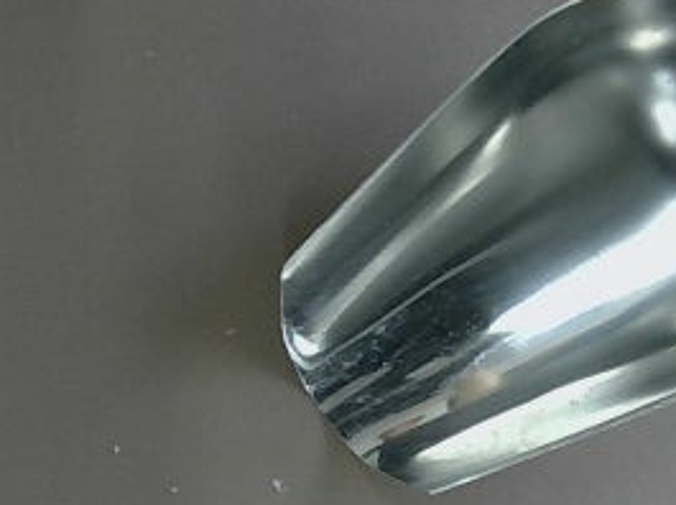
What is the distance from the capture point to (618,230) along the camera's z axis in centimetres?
29.6

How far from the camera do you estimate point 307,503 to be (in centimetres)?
31.3

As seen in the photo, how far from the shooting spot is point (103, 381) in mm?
317

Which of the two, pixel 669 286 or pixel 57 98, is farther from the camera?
pixel 57 98

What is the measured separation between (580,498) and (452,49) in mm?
126

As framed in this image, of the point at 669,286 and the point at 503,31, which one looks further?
the point at 503,31

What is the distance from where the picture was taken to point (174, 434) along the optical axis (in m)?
0.315

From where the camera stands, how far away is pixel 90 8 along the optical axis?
32.6 cm

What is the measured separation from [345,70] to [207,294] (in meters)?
0.071

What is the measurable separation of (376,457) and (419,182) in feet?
0.237

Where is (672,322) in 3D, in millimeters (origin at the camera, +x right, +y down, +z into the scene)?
(84, 18, 293)

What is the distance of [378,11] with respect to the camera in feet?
1.067

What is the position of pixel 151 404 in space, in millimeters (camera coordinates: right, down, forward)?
(-50, 41, 316)

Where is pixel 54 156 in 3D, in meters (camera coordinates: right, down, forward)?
(-0.075, -0.025, 0.323)

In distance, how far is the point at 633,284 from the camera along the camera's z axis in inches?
11.63

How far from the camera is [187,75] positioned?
12.77 inches

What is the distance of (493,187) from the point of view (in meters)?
0.299

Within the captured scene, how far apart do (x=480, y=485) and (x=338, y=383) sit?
48 millimetres

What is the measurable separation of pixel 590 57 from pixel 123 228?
12.9 centimetres

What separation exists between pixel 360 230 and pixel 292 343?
0.035 m
